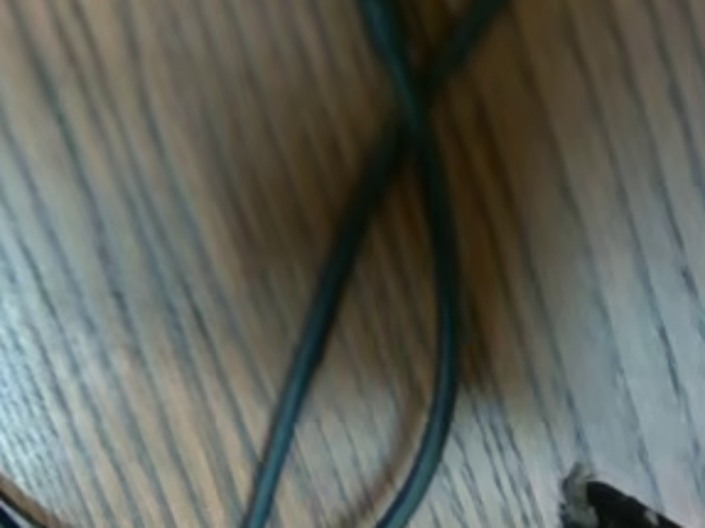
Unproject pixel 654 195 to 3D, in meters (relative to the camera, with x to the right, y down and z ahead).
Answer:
(0.046, -0.011, 0.133)

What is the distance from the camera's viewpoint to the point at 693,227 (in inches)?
5.30

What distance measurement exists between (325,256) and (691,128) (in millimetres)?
59

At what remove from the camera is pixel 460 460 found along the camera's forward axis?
147mm

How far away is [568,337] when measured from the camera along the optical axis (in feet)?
0.460

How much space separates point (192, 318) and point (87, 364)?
23 mm

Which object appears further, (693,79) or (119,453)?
(119,453)

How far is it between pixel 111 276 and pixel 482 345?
66 millimetres

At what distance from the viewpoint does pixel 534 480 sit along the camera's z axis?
0.147m

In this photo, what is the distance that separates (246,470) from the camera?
149mm

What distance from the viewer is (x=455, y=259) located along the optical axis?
0.446 feet

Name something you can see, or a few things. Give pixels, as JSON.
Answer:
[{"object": "crossed black cable", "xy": [411, 133]}]

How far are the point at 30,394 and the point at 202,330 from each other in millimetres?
37

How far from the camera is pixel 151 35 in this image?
12.7 centimetres

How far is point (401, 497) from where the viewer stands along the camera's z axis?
0.488 ft

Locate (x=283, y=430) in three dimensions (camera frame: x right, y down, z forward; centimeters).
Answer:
(-1.3, 3.0, 14.6)
